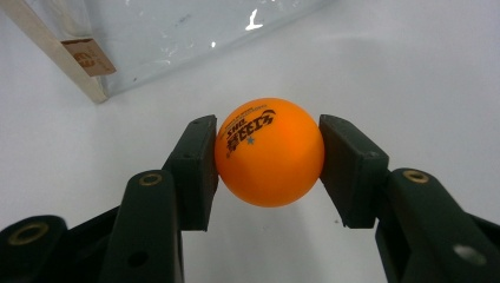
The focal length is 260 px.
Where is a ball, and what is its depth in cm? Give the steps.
Pixel: (269, 147)
Endpoints: (231, 114), (307, 190)
Size in the image = √((307 − 231)² + (190 − 114)²) = 107 px
Real size ≈ 3.9 cm
Depth = focal length × real size ÷ size in the image = 260 × 3.9 ÷ 107 = 9.5 cm
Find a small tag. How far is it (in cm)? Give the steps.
Pixel: (85, 51)
Endpoints: (76, 40), (105, 74)
Size in the image = √((105 − 76)² + (74 − 40)²) = 45 px
Real size ≈ 2.9 cm
Depth = focal length × real size ÷ size in the image = 260 × 2.9 ÷ 45 = 16.8 cm
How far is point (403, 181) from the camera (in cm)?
7.0
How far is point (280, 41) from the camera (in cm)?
19.7
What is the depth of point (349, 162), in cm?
8.0
